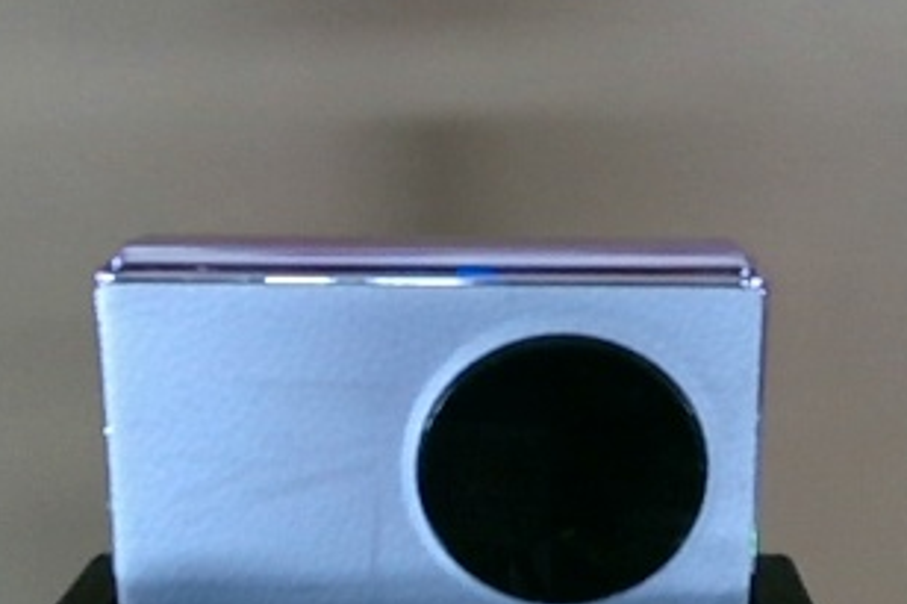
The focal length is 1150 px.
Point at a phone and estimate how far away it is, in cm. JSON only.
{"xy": [434, 487], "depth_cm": 12.9}
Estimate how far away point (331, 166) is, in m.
0.265
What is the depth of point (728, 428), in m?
0.130
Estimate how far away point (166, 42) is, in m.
0.256
